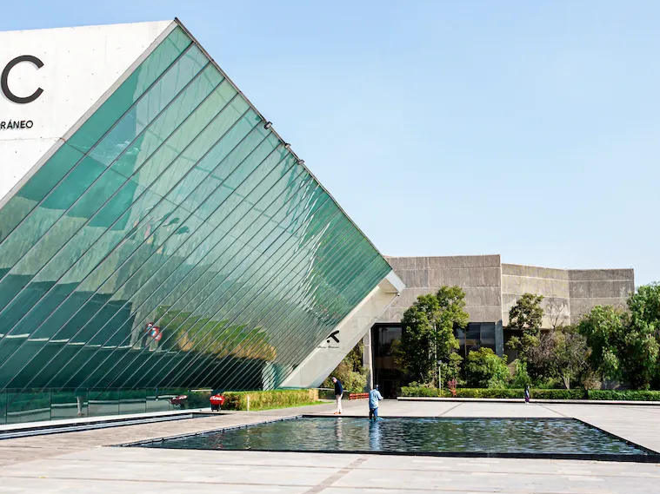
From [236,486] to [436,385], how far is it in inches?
2188

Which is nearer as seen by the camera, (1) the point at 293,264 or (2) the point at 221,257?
(2) the point at 221,257

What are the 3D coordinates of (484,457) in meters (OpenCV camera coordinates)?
(2.98, 4.08, 16.52)

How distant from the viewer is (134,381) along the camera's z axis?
3028cm

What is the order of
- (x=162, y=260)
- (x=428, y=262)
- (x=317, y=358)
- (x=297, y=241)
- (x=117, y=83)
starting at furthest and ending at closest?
1. (x=428, y=262)
2. (x=317, y=358)
3. (x=297, y=241)
4. (x=162, y=260)
5. (x=117, y=83)

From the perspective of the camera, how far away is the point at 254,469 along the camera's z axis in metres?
14.1

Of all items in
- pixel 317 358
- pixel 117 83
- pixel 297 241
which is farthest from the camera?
pixel 317 358

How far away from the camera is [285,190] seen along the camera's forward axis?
2836 centimetres

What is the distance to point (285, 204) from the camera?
96.4ft

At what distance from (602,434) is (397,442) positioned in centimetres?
669

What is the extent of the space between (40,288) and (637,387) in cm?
5000

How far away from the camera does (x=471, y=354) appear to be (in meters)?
68.3

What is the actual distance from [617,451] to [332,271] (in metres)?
24.9

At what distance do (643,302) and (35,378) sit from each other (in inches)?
1849

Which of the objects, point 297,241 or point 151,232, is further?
point 297,241

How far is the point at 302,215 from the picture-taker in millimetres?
31820

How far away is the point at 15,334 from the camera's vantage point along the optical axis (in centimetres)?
2026

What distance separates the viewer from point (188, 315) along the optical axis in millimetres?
29291

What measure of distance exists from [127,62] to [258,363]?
1094 inches

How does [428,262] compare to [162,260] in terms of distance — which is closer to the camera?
[162,260]

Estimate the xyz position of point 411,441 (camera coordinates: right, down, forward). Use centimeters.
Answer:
(195, 465, 2038)

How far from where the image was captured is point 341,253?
134ft

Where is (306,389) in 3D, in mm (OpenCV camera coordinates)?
(-1396, 8405, 50031)
